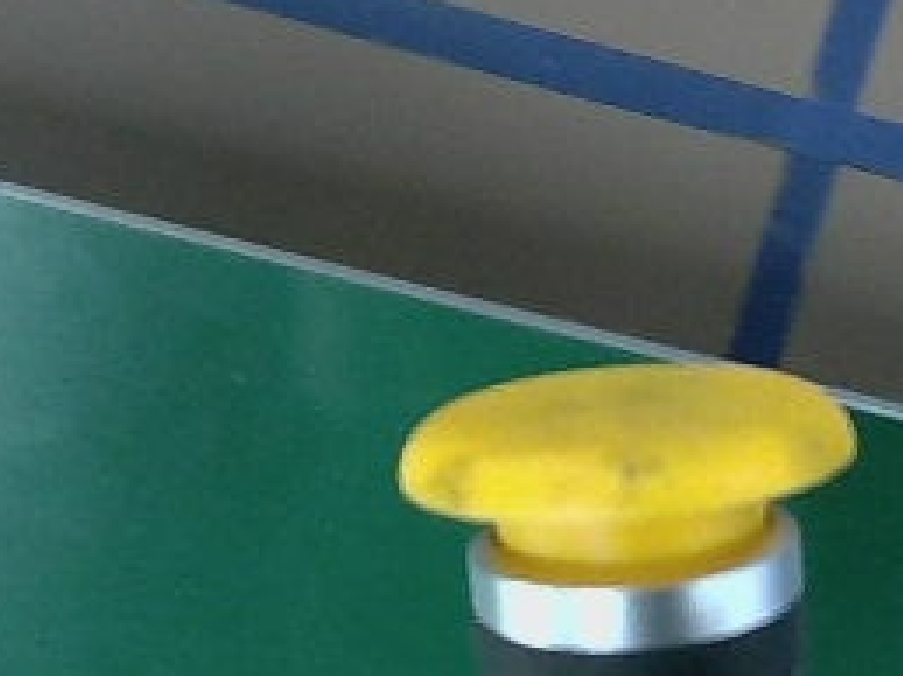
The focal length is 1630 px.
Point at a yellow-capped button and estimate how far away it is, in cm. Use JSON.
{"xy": [614, 474], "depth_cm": 14.2}
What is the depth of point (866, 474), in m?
0.233
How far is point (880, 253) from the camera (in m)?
0.299
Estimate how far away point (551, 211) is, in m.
0.295
